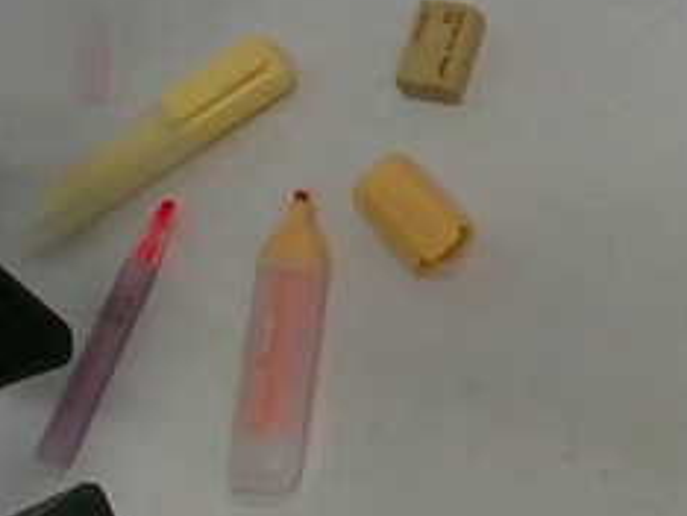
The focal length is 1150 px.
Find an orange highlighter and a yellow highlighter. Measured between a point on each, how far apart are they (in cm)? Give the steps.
Orange highlighter: at (292, 274), depth ≈ 38.1 cm
Yellow highlighter: at (251, 74), depth ≈ 40.4 cm
Difference in the image plane ≈ 7.5 cm
Depth difference = 40.4 - 38.1 = 2.3 cm
Total distance = sqrt(difference in the image plane^2 + depth difference^2) = sqrt(7.5^2 + 2.3^2) = 7.8 cm
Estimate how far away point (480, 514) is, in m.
0.354
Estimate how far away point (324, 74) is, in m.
0.414
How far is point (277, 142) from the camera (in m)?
0.411
